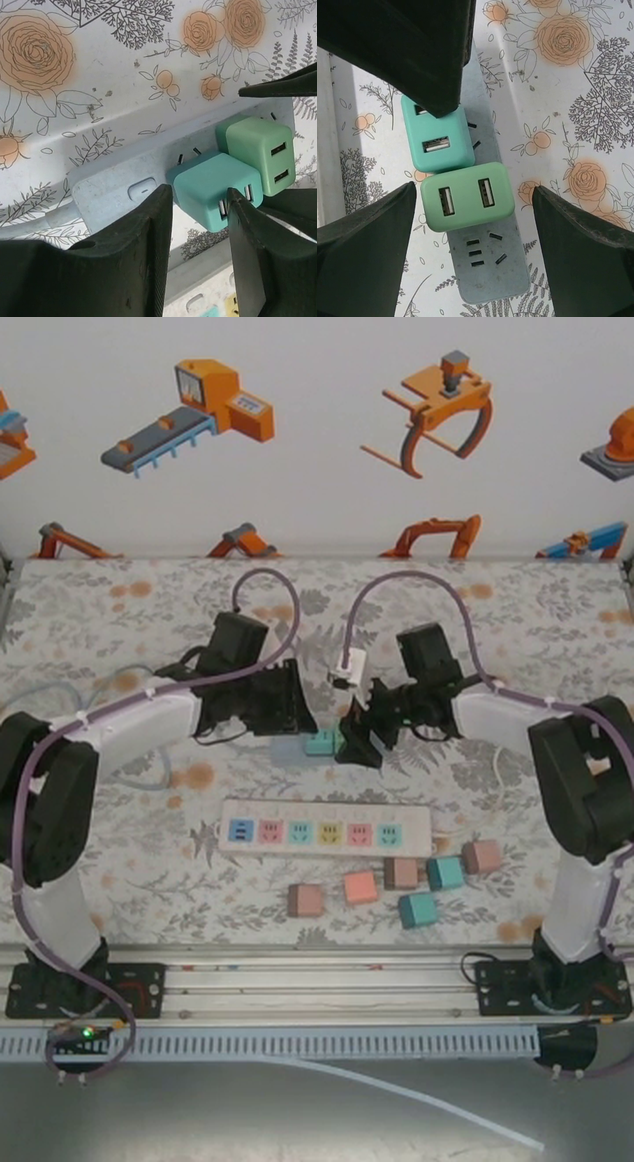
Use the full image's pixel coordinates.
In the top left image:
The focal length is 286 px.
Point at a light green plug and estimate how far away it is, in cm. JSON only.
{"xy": [257, 152], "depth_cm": 16.0}
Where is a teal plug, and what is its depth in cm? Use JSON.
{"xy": [203, 181], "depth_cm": 16.0}
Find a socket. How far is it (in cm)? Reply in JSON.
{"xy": [119, 188], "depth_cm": 16.8}
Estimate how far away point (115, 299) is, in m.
0.062
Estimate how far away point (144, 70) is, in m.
0.186
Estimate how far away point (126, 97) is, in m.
0.185
